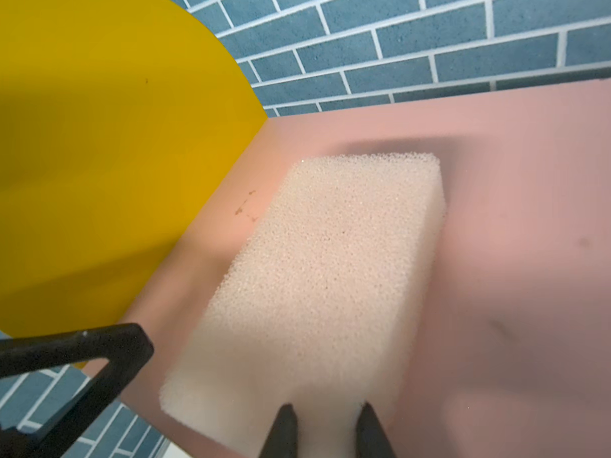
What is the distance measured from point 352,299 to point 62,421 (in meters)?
0.110

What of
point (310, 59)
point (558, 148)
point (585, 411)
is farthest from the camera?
point (310, 59)

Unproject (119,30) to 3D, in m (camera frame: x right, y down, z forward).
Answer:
(-0.099, -0.100, 0.187)

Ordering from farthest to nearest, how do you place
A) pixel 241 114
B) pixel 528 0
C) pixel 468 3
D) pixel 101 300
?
1. pixel 468 3
2. pixel 528 0
3. pixel 241 114
4. pixel 101 300

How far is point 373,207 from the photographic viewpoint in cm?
12.1

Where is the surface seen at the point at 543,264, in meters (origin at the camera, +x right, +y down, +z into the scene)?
(0.083, 0.011, 0.113)

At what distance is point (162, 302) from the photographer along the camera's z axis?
191mm

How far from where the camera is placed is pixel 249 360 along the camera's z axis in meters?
0.103

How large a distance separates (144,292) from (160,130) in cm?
9.1

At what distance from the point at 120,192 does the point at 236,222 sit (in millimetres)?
65

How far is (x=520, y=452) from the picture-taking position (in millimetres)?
86

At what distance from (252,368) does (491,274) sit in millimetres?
88

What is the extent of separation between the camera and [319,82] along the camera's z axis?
497 millimetres

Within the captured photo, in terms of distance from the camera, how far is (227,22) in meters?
0.500

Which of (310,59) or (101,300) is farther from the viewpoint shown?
(310,59)

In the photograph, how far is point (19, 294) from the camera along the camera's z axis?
16.3 centimetres

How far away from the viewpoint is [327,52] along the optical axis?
45.3 cm

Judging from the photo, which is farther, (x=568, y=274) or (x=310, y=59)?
(x=310, y=59)

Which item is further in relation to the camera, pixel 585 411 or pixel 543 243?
pixel 543 243

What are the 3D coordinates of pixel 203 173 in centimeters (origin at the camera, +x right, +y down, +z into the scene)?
(-6.8, -3.5, 23.4)

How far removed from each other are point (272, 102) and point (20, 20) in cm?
44.3

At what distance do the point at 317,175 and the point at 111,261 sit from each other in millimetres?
128

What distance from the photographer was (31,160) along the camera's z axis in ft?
0.534
